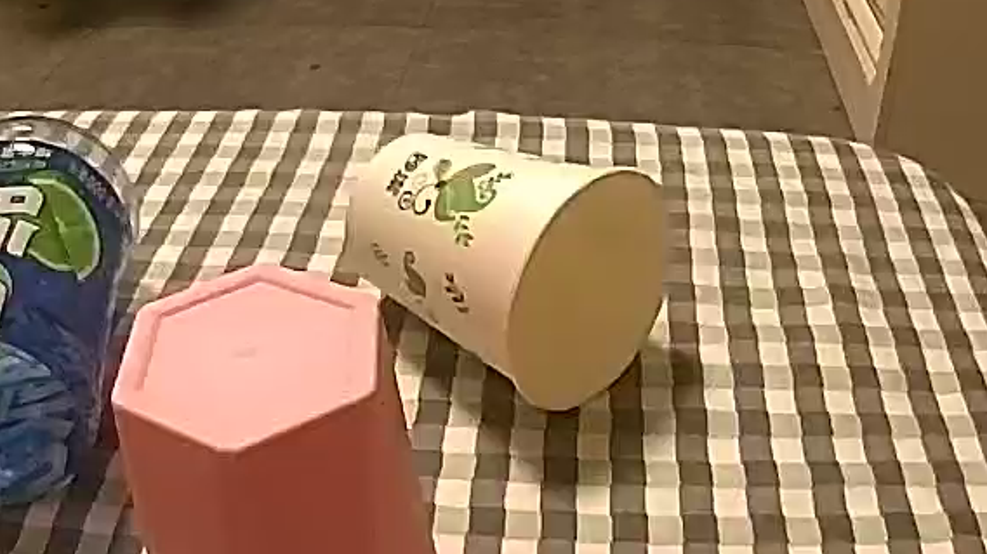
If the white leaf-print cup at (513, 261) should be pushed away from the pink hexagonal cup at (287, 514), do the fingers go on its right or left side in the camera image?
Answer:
left
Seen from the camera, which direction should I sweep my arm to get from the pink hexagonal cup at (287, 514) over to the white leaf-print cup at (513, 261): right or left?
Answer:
right
